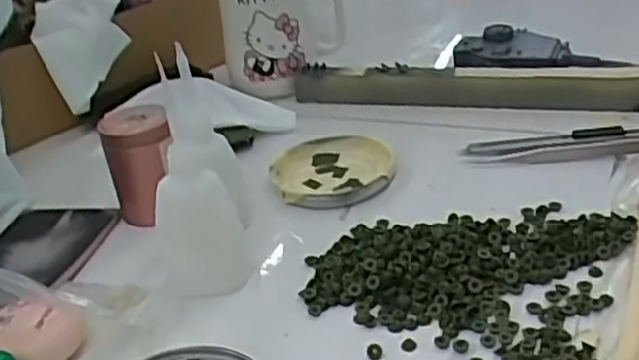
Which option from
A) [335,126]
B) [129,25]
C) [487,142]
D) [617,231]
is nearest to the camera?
[617,231]

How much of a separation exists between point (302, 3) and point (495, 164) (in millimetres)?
221

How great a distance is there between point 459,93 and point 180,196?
0.855 ft

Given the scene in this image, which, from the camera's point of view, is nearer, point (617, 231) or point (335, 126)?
point (617, 231)

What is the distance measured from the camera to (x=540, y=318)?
352 mm

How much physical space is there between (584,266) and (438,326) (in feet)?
0.280

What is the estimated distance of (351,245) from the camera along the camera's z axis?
1.378 feet

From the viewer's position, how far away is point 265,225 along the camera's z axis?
0.441 metres

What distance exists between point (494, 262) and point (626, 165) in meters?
0.132

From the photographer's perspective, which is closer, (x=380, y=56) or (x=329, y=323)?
(x=329, y=323)

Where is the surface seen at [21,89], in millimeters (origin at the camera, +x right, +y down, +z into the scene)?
(-232, -70, 595)

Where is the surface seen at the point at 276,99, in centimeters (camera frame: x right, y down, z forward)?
(-3.5, -6.6, 62.2)

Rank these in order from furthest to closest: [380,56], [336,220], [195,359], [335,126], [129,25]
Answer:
[380,56] > [129,25] > [335,126] > [336,220] > [195,359]

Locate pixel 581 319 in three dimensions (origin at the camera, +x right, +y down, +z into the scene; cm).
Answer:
(12.0, 6.4, 34.8)

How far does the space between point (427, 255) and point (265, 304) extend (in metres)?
0.086

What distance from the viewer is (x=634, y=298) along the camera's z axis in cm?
34.8

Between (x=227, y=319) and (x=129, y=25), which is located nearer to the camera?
(x=227, y=319)

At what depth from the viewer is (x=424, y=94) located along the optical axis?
22.62 inches

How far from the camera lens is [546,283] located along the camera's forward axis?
1.229 feet

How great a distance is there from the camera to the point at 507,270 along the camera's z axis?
0.380 meters

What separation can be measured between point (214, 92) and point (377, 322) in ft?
0.957

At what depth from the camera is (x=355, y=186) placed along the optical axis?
0.487 meters

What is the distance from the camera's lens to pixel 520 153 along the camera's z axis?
0.488 m
